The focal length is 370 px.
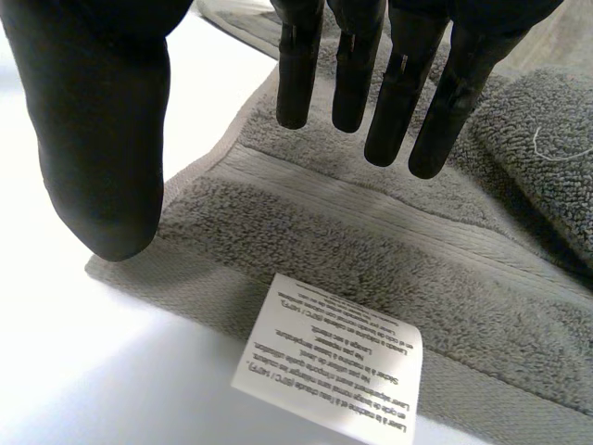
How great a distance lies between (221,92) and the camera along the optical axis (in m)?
0.252

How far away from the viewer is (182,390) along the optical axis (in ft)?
0.393

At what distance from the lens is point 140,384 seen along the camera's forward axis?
4.67 inches

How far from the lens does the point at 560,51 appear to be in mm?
586

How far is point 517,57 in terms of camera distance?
2.068ft

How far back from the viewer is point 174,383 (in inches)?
4.75

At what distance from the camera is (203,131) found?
0.220m

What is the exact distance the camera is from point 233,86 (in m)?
0.259
